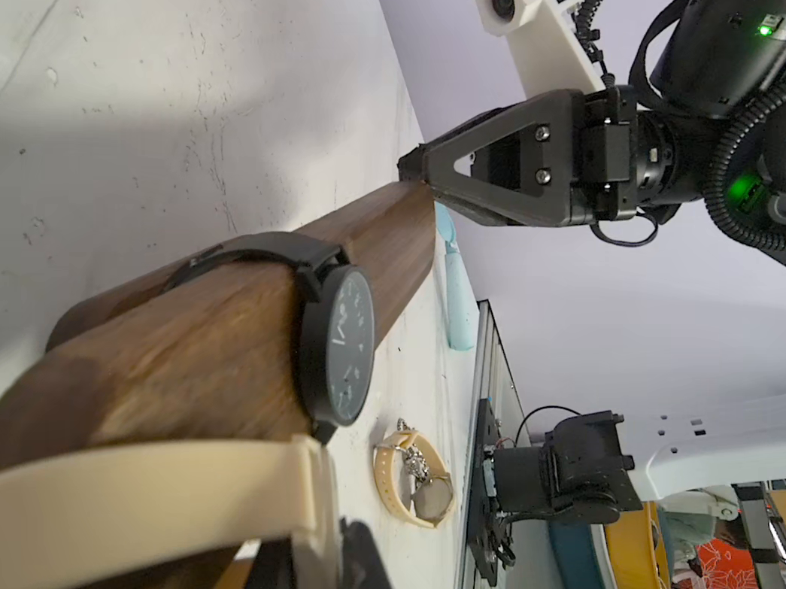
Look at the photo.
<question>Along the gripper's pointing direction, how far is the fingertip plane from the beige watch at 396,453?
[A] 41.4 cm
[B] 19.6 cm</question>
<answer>[B]</answer>
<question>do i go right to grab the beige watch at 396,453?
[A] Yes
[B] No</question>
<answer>[A]</answer>
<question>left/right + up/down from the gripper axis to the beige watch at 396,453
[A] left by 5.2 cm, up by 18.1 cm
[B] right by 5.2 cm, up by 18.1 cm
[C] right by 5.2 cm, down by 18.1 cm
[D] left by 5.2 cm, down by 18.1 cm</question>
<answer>[C]</answer>
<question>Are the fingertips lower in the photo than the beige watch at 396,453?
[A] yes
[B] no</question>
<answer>[A]</answer>
